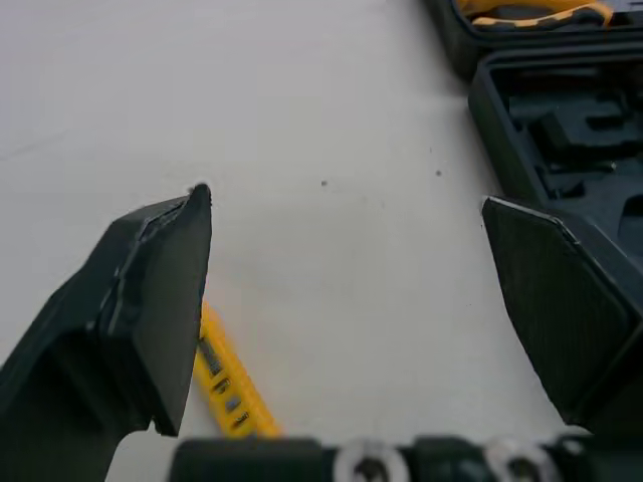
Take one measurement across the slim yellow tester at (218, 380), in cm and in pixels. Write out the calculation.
Physical span ≈ 1.9 cm
Endpoints: (202, 390), (243, 367)
Apparent span = √((243 − 202)² + (390 − 367)²) = 47 px
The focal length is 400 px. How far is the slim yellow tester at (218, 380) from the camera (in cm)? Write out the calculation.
Distance = focal length × physical span / apparent span = 400 × 1.9 / 47 = 16.2 cm
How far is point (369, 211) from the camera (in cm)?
21.3
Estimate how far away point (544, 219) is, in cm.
7.3
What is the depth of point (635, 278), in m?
0.058
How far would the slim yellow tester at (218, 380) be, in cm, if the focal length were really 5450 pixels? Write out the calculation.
Distance = focal length × physical span / apparent span = 5450 × 1.9 / 47 = 220.3 cm
